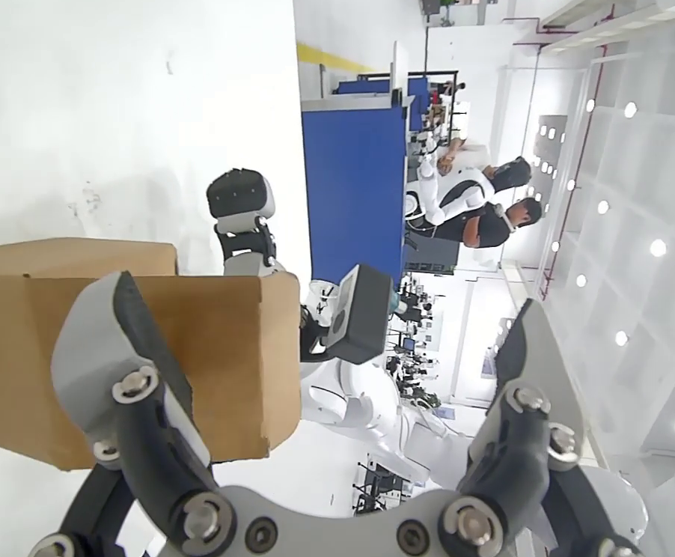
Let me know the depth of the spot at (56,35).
About 7.6 inches
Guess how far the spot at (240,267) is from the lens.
About 11.6 inches
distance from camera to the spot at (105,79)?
About 9.0 inches
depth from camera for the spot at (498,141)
About 262.9 inches
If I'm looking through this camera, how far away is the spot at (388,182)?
About 43.9 inches
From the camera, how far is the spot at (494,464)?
About 2.8 inches
